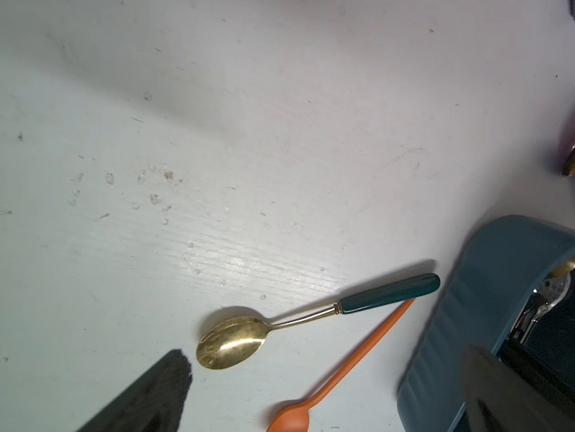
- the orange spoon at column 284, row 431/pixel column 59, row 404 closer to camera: pixel column 59, row 404
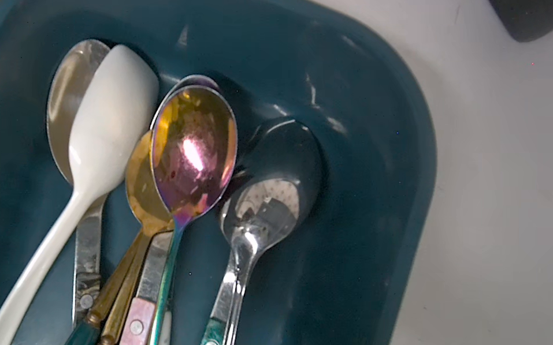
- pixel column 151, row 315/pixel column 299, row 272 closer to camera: pixel column 151, row 315
